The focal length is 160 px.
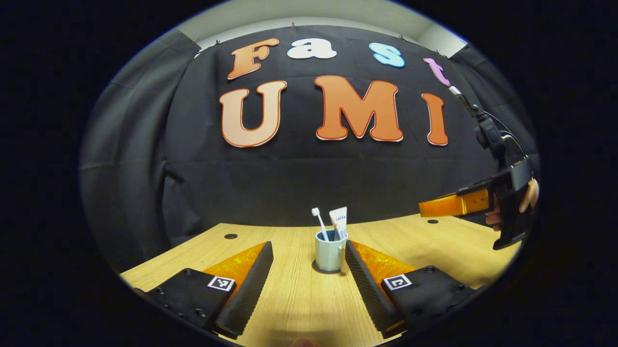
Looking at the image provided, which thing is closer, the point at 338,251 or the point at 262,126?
the point at 338,251

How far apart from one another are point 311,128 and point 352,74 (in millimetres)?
373

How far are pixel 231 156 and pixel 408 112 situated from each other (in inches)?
33.61

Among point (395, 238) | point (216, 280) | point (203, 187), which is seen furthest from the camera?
point (203, 187)

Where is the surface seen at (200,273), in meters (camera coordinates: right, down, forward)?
(-0.072, 0.073, 0.062)

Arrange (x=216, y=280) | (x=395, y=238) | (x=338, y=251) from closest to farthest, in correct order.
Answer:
(x=216, y=280) → (x=338, y=251) → (x=395, y=238)

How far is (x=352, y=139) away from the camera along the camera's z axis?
0.591 meters

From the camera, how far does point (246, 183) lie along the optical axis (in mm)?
631

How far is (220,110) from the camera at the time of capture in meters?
0.583

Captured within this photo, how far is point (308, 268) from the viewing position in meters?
0.339

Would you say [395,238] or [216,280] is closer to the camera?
[216,280]

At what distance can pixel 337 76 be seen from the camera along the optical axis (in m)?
0.542

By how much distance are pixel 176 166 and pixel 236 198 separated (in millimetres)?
343

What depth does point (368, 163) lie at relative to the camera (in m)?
0.608

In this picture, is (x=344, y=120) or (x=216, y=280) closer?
(x=216, y=280)

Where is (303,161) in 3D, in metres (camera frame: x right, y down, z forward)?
(-0.019, -0.074, 0.611)

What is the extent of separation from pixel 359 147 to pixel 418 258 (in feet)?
1.681

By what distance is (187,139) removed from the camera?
0.533m

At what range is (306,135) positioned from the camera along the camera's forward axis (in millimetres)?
592

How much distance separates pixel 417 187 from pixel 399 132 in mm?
314

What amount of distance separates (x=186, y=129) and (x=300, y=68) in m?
0.623

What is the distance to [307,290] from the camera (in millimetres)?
246

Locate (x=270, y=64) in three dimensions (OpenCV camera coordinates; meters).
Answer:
(-0.188, -0.626, 0.539)
